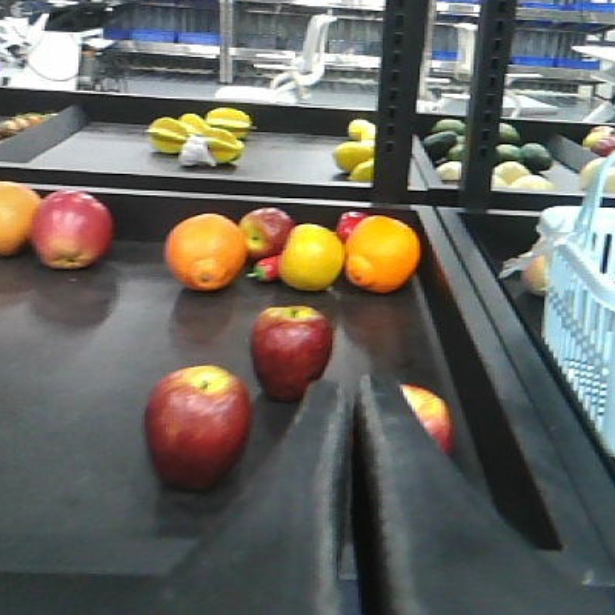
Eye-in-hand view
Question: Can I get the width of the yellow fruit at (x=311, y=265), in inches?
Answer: around 2.8 inches

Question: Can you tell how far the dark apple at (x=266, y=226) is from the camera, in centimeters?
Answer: around 97.6 centimeters

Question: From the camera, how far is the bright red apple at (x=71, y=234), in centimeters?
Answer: around 91.5 centimeters

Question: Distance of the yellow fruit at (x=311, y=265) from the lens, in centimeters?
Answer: around 89.2 centimeters

